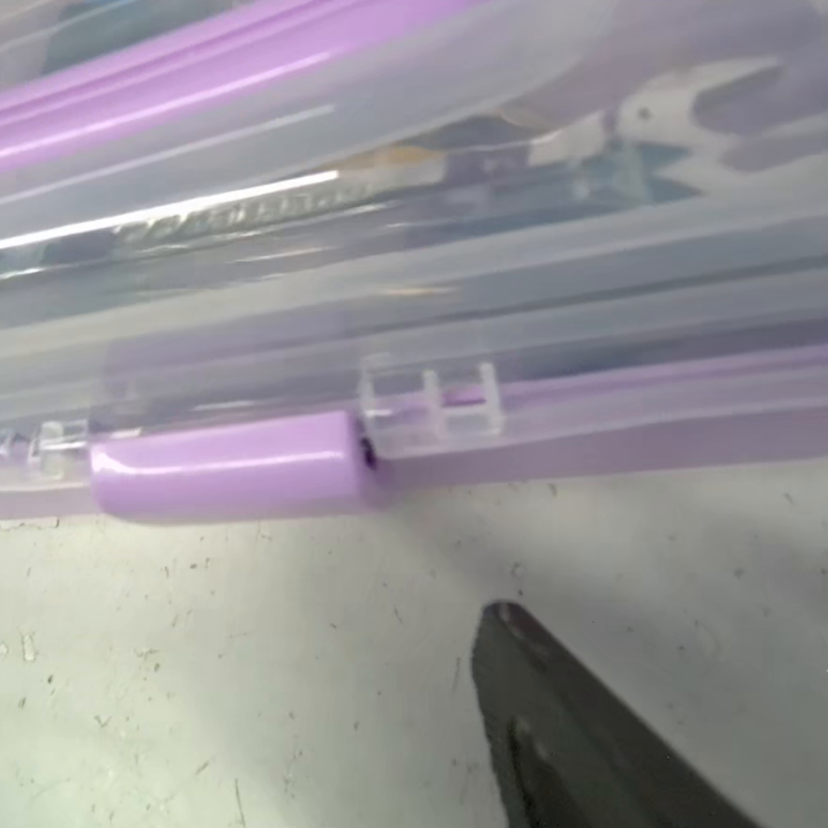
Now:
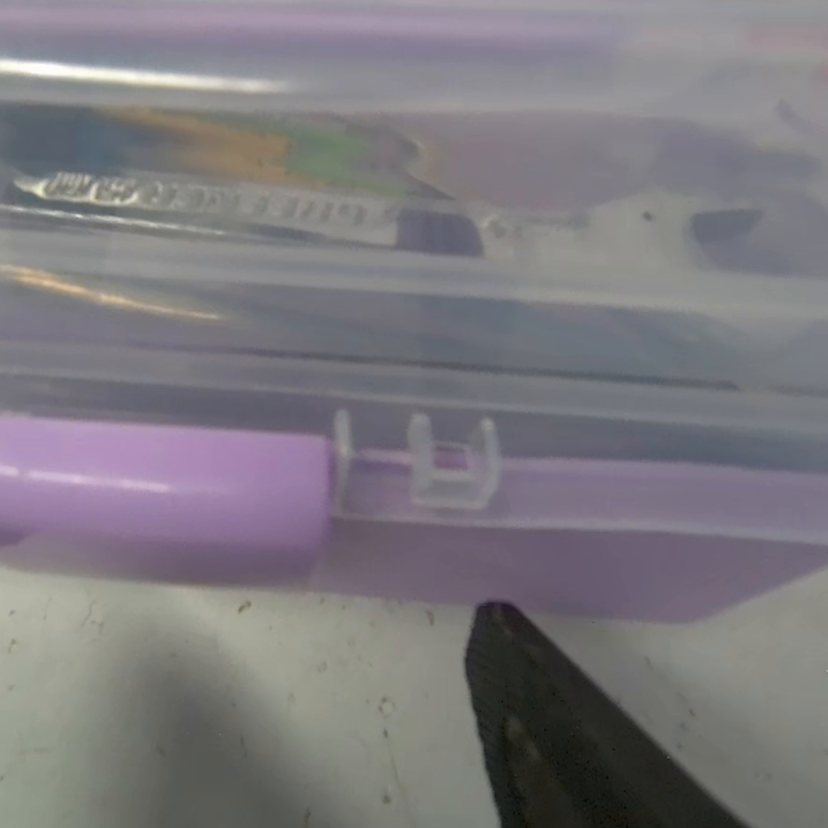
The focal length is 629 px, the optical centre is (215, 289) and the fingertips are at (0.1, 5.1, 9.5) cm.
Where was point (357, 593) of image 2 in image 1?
[476, 482]
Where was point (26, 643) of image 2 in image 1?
[217, 559]
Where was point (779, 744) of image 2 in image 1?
out of view
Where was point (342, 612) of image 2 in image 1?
[470, 497]
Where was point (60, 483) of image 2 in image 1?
[168, 476]
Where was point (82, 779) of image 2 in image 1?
[277, 652]
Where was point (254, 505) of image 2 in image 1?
[303, 472]
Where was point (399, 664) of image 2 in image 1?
[527, 533]
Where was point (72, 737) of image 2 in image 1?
[264, 622]
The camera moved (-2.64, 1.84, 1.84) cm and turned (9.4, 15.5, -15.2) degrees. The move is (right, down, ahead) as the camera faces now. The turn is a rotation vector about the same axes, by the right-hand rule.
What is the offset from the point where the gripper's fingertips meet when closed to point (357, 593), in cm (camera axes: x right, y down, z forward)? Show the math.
Match in image 1: (476, 482)
Lens distortion: small
Without the rotation = (476, 482) rotated by (-9.4, -15.5, 15.2) degrees = (233, 627)
Parallax in x = 233 - 357 = -124 px
Pixels from centre = 233 - 215 = 18 px
Depth = (focal length * move right - pixels from centre * move ahead) / parallax = (629 * (-2.64) - 18 * 1.84) / (-124) = (-1660.56 - 33.12) / (-124) = -1693.68 / (-124) = 13.7 cm
Right of the camera: about 3.1 cm
Down from the camera: about 6.1 cm
Offset = (right, down, depth) - fingertips = (3.1, 6.1, 13.7) - (0.1, 5.1, 9.5) = (3.0, 1.0, 4.2) cm
If I closed now, would that point be between the fingertips? no
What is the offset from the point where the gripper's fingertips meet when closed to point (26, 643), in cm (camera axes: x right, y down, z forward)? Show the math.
Match in image 1: (217, 559)
Lens distortion: small, but non-square pixels can throw off triangulation
Estimated depth: about 14.1 cm
Right of the camera: about -4.3 cm
Down from the camera: about 7.4 cm
Offset = (right, down, depth) - fingertips = (-4.3, 7.4, 14.1) - (0.1, 5.1, 9.5) = (-4.4, 2.3, 4.6) cm
If I closed now, would that point be between the fingertips? no
